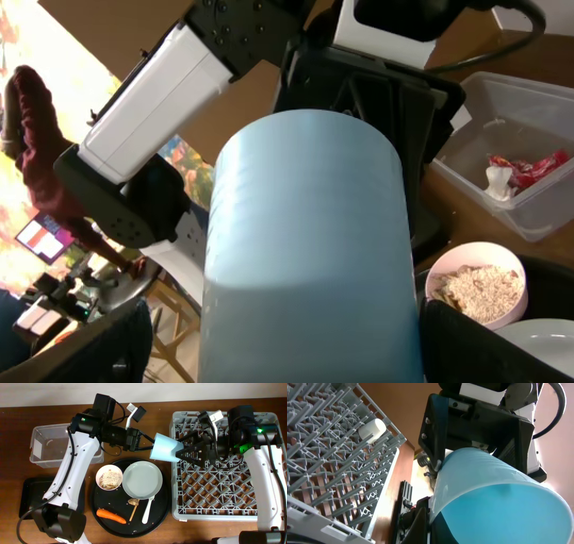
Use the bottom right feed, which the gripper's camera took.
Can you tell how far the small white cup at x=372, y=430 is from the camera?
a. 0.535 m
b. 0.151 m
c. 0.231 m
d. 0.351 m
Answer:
a.
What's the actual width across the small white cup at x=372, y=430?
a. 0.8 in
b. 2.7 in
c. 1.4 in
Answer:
b.
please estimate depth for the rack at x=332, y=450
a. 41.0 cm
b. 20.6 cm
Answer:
a.
